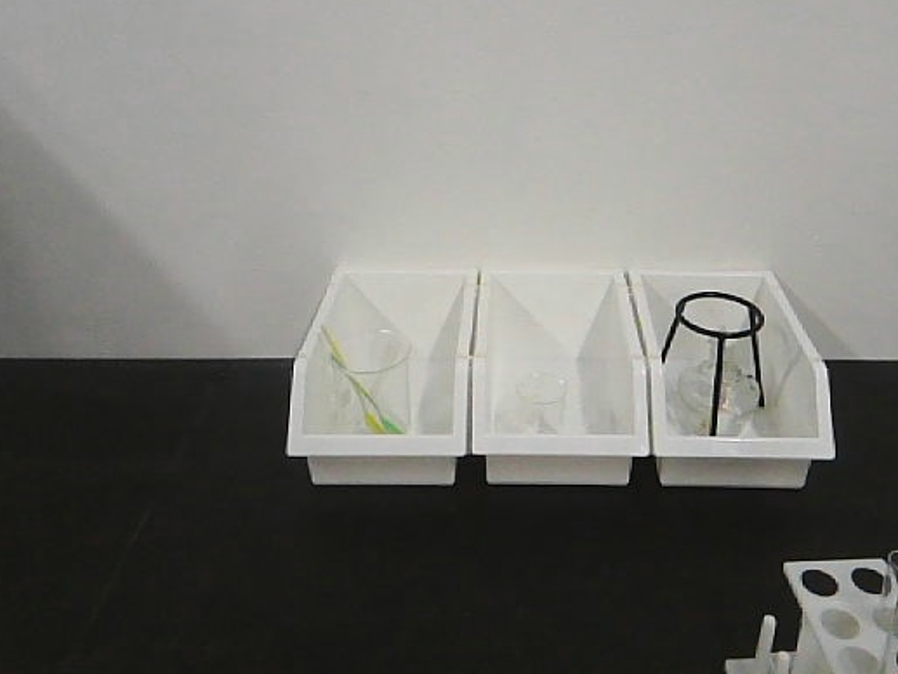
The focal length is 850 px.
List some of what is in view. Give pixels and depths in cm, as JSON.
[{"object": "black wire tripod stand", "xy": [718, 315], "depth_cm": 92.0}, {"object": "clear glass flask", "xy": [693, 365], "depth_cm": 94.7}, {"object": "small clear glass beaker", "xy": [539, 395], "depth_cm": 88.5}, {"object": "yellow green plastic dropper", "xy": [376, 416], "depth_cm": 84.0}]
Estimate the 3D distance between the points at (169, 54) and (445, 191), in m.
0.300
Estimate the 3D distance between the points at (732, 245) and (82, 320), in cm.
71.6
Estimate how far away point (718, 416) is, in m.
0.841
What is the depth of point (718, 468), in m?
0.762
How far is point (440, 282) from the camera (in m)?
0.917
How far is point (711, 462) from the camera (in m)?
0.751
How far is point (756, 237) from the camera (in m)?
0.901
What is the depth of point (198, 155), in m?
0.875
